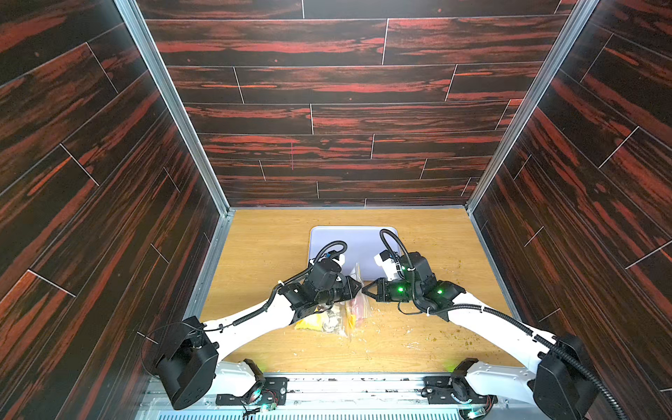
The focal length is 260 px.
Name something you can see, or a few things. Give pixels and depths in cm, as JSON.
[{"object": "aluminium front base rail", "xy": [312, 396], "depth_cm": 75.8}]
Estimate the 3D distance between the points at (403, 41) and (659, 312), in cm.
87.4
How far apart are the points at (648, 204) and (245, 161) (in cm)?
116.1
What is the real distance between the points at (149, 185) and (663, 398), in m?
1.343
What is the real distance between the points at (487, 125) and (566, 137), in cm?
25.3
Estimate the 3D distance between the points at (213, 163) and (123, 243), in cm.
51.0
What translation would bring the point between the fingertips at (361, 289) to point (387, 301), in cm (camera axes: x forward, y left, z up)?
-10.0, -6.0, -0.8
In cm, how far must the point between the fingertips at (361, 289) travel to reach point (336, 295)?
12.7
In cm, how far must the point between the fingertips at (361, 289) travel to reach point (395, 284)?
12.9
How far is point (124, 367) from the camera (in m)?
0.674
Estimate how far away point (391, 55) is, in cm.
74.8
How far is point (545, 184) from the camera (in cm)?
80.6
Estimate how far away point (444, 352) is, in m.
0.824
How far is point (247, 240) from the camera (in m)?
1.104
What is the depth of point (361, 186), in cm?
116.0
